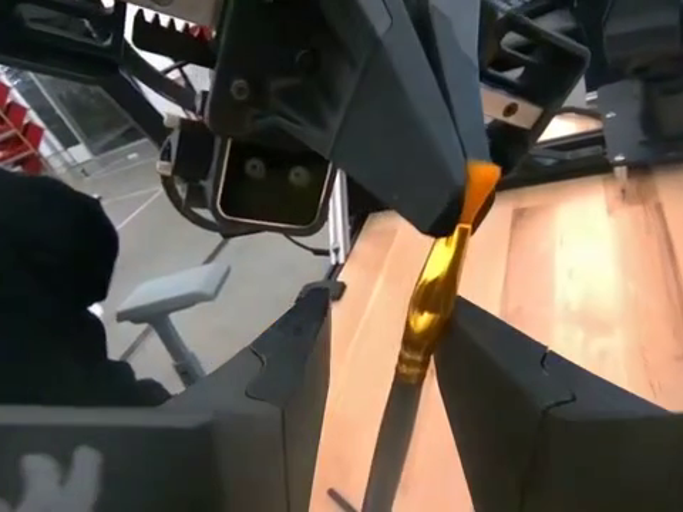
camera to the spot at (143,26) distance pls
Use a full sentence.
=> The distance between the lens and the spot at (143,26) is 118 millimetres.
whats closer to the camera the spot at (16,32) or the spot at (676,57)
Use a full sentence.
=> Comparing the spot at (16,32) and the spot at (676,57), the smaller distance from the camera belongs to the spot at (16,32).
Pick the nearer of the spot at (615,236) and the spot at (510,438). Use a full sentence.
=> Comparing the spot at (615,236) and the spot at (510,438), the smaller distance from the camera belongs to the spot at (510,438).
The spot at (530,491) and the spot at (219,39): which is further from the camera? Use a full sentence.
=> Depth comparison of the spot at (530,491) and the spot at (219,39): the farther is the spot at (219,39).
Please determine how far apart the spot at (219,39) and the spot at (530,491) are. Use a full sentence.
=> The distance from the spot at (219,39) to the spot at (530,491) is 109 millimetres.
